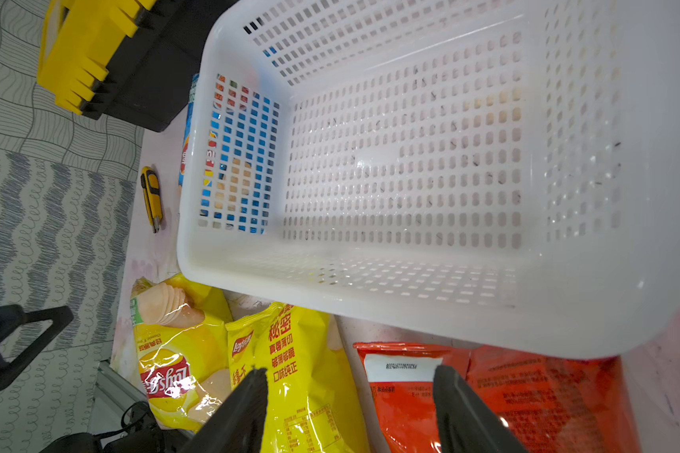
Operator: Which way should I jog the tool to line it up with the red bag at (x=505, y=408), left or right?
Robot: right
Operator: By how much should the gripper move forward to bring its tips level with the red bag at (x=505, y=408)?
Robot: 2.3 cm
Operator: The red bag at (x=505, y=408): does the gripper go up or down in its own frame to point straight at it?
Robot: down
